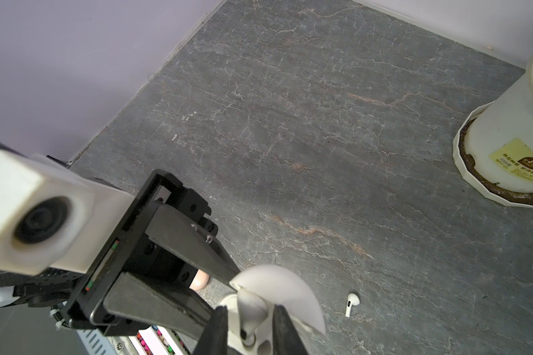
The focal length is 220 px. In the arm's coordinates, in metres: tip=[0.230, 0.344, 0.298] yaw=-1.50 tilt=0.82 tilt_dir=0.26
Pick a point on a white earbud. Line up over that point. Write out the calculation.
White earbud: at (251, 304)
Where the gripper would land: (250, 319)
Error right in the picture ≈ 0.000 m
Error up in the picture ≈ 0.005 m
Picture right, in the arm's axes = (cos(yaw), sin(yaw)) = (cos(-1.50), sin(-1.50)) = (0.071, -0.997)
Picture up, in the arm's axes = (-sin(yaw), cos(yaw)) = (0.997, 0.071)
Move = error right × picture right + error up × picture up = 0.000 × (0.071, -0.997) + 0.005 × (0.997, 0.071) = (0.005, 0.000) m
Goal = tip + move = (0.230, 0.344) + (0.005, 0.000) = (0.235, 0.344) m
Distance to move = √(0.005² + 0.000²) = 0.005 m
Lined up before the move (within 0.02 m)? 0.005 < 0.02, so yes
